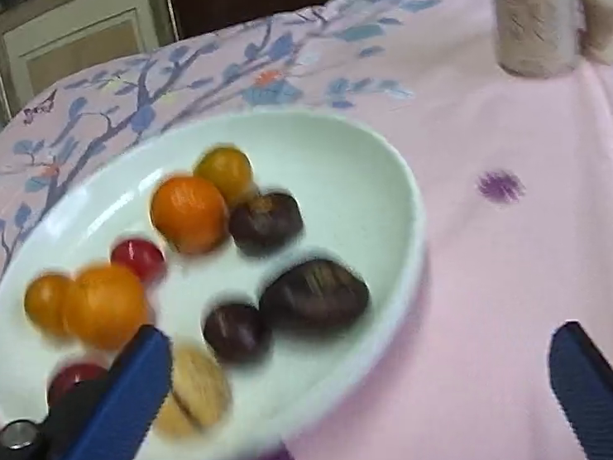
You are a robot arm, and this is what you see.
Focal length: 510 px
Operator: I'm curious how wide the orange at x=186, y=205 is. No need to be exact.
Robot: 5 centimeters
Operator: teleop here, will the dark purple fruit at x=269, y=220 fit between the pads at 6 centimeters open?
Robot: yes
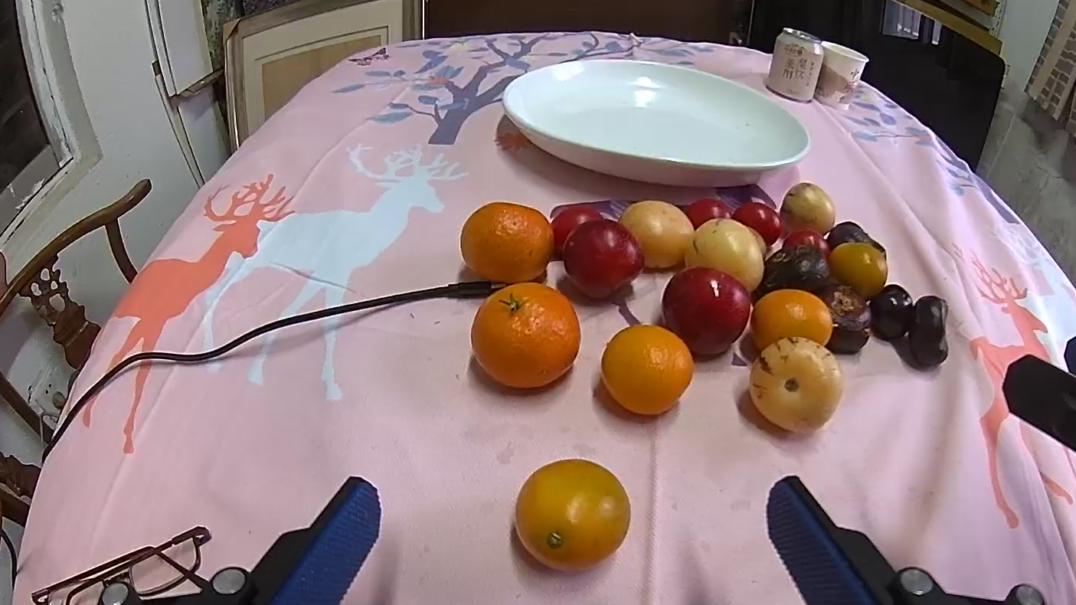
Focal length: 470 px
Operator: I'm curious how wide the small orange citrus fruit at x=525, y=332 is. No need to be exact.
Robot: 4 centimeters
